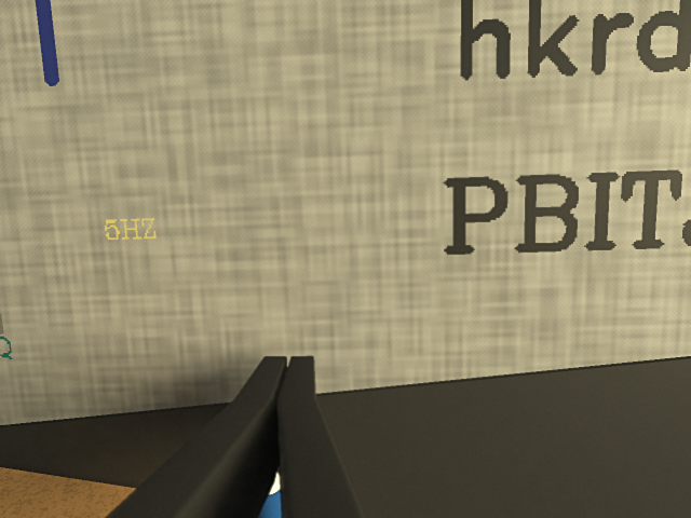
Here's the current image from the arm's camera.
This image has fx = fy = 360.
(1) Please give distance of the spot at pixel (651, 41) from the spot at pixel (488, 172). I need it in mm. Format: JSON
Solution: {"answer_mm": 61}
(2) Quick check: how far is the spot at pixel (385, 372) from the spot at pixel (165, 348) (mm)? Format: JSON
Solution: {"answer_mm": 76}
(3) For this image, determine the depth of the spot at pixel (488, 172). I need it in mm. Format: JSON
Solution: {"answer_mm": 114}
